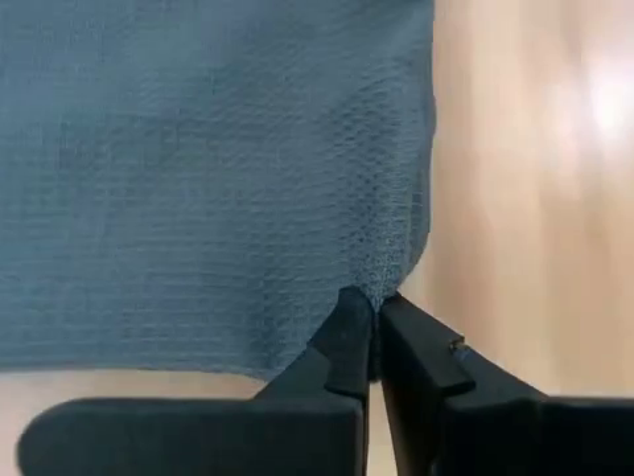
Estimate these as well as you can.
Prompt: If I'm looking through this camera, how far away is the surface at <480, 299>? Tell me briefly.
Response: The surface at <480, 299> sits 14.5 cm from the camera.

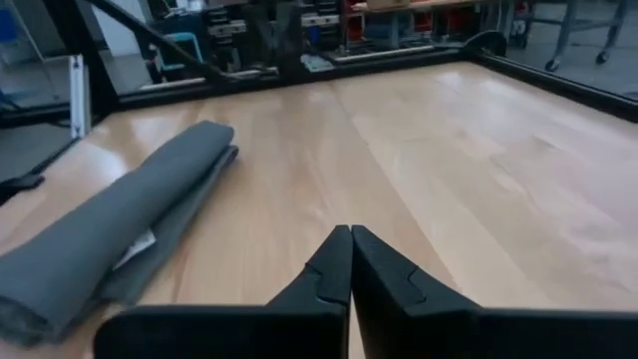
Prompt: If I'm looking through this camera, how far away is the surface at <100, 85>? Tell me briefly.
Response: The surface at <100, 85> sits 58.2 cm from the camera.

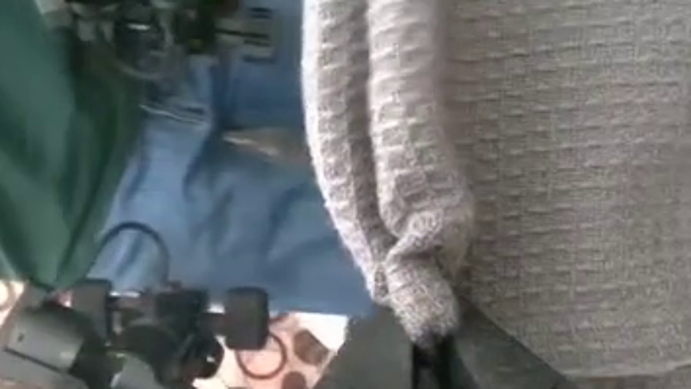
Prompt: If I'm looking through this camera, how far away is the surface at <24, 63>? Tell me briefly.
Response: The surface at <24, 63> sits 66.2 cm from the camera.

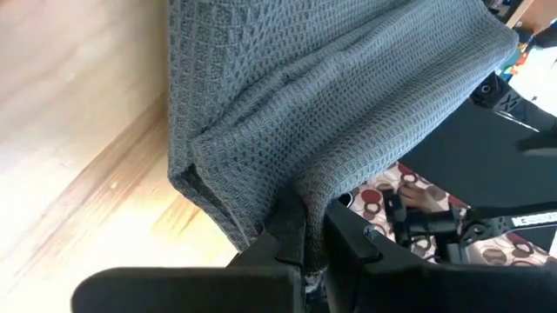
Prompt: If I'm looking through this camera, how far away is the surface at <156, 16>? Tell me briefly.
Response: The surface at <156, 16> sits 6.9 cm from the camera.

